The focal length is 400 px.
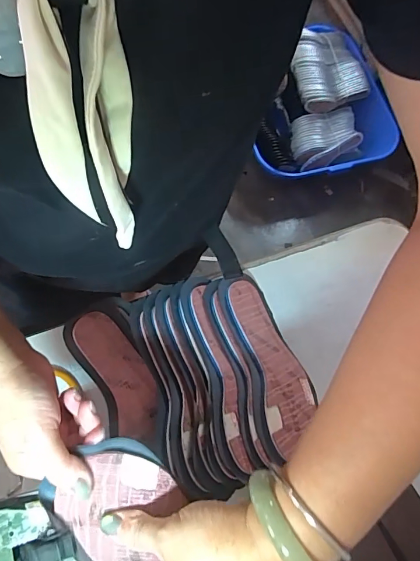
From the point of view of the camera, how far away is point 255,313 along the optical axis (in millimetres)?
538

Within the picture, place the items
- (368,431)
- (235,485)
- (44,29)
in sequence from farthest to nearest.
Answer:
(235,485)
(368,431)
(44,29)

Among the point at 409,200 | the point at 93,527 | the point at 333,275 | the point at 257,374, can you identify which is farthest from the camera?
the point at 409,200

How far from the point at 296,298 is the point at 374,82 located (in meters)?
1.38

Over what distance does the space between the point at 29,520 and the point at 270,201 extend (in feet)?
4.55

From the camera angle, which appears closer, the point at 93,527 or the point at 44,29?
the point at 44,29

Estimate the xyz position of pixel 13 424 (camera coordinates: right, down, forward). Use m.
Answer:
(-0.140, 0.103, 0.268)

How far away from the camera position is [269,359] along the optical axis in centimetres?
50.3

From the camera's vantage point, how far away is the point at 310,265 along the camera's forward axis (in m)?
0.59

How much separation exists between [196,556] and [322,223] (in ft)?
4.65

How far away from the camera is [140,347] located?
48.2 centimetres

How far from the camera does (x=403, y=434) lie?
0.704 ft

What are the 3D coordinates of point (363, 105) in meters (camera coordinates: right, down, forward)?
(0.543, -0.628, 1.542)

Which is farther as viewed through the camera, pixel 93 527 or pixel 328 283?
pixel 328 283

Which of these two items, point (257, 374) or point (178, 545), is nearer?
point (178, 545)

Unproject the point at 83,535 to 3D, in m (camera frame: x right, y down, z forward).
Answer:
(-0.093, 0.186, 0.277)

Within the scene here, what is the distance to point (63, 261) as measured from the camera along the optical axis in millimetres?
357

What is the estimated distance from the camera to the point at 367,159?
1.54 meters

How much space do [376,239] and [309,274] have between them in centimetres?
12.4

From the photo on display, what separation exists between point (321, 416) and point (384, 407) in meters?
0.04

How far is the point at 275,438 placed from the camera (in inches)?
18.03

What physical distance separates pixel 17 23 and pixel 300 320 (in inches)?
18.80

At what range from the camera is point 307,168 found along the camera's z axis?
4.891 ft
